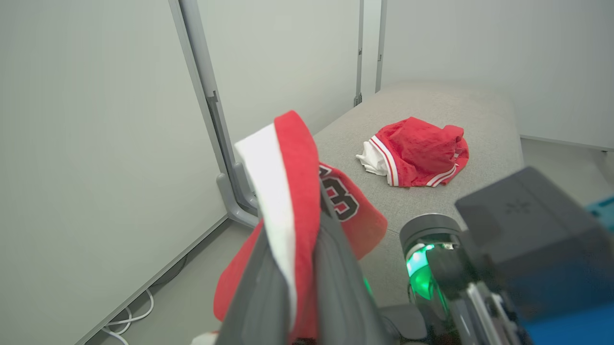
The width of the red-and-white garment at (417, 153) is 14.3 centimetres.
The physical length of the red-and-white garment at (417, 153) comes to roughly 23.1 centimetres.
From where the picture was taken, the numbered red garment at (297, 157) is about 8.1 centimetres away.
